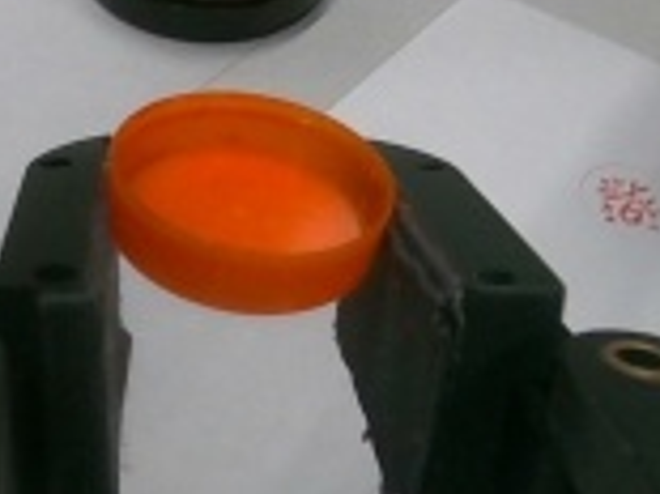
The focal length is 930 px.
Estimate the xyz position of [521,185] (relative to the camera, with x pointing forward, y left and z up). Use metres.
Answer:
(0.227, -0.043, 0.014)

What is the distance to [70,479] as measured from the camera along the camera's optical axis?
0.076 metres

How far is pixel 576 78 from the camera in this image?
256mm

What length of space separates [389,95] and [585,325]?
76mm

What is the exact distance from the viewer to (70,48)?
0.760ft

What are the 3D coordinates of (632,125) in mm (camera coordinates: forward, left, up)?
(248, -73, 30)

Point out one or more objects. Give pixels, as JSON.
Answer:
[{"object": "shallow orange cap", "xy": [249, 198]}]

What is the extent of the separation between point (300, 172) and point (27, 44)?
0.168 meters

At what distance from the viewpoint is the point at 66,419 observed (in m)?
0.075

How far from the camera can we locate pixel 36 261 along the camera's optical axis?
0.249 ft

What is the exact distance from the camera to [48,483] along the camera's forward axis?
0.076 m

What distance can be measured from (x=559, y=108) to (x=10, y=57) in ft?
0.455

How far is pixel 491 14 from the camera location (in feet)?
0.880

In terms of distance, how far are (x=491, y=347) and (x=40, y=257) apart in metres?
0.038

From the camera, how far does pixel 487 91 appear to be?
9.72 inches
